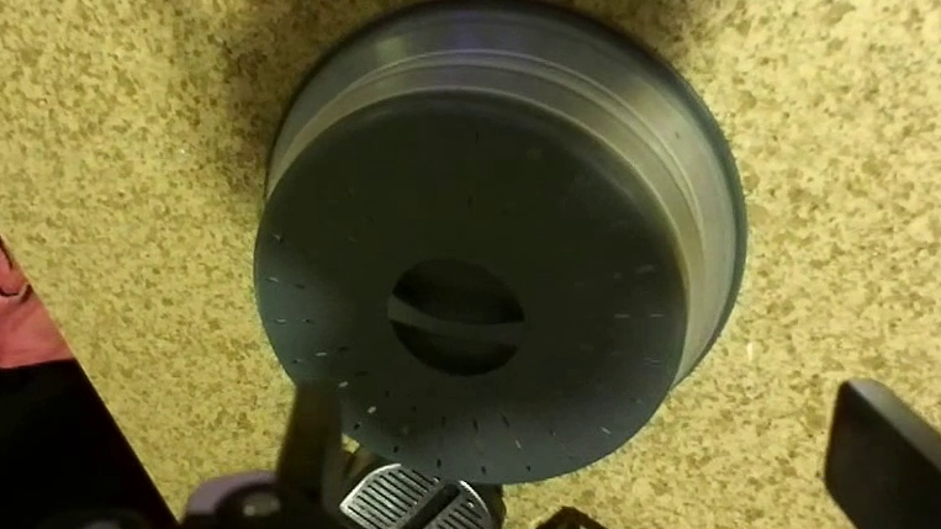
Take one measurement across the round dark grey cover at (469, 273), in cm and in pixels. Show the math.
Physical span ≈ 23.9 cm
Opposite edges: (360, 440), (624, 38)
Span in the image = √((624 − 360)² + (440 − 38)²) = 481 px
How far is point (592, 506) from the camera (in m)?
0.584
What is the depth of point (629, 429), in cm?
43.5
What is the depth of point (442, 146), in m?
0.383
